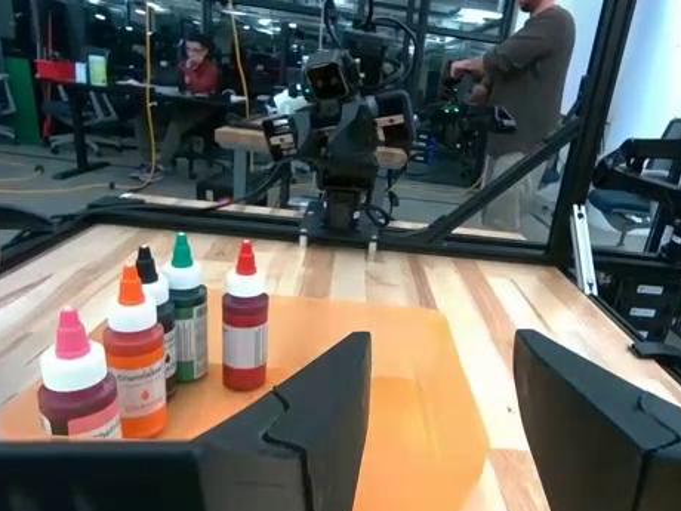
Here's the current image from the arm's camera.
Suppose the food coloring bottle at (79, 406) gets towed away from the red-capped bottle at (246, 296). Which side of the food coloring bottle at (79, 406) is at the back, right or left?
Right

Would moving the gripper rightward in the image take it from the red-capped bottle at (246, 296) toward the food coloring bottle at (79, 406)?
No

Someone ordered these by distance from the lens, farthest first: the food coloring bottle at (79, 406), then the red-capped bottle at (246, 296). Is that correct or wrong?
Wrong

